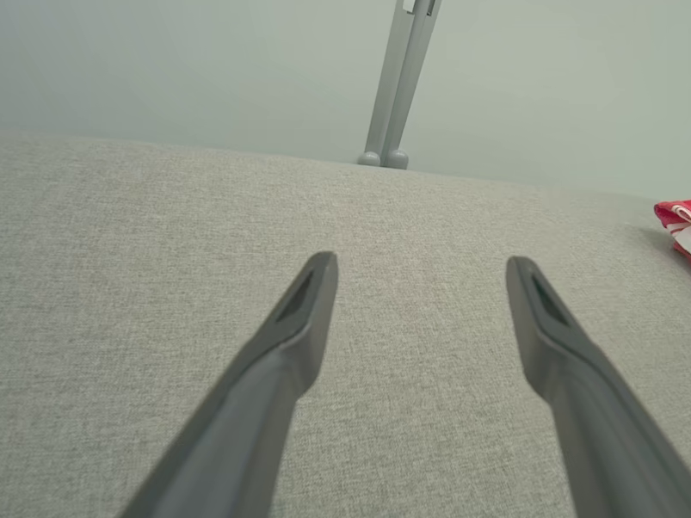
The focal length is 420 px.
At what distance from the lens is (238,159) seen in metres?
0.369

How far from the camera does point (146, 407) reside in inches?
7.19

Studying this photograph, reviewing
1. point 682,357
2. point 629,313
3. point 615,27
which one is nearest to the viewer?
point 682,357

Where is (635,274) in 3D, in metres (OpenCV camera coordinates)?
(0.246, 0.014, 0.326)

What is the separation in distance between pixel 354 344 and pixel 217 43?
1.677ft

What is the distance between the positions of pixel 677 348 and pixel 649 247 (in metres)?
0.152

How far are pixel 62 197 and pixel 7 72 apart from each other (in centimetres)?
42.5

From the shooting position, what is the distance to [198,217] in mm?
281

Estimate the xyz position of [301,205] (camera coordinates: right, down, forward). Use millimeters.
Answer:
(-32, -40, 316)

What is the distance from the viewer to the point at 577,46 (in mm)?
642

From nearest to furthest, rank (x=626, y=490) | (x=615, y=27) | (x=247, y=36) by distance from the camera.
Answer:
(x=626, y=490) → (x=247, y=36) → (x=615, y=27)

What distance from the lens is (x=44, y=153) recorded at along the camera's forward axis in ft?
1.029

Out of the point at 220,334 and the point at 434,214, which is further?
the point at 434,214

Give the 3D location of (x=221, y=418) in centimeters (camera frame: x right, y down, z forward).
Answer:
(-1.8, 2.4, 6.7)

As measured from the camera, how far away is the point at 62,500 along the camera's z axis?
155 millimetres

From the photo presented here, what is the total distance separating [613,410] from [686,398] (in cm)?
24.8

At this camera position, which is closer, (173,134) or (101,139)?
(101,139)

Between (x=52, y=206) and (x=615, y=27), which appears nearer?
(x=52, y=206)

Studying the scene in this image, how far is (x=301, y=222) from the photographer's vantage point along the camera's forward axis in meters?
0.296

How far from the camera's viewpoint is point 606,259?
0.338m

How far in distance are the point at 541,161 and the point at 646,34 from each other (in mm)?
276

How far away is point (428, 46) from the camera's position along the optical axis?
24.31 inches
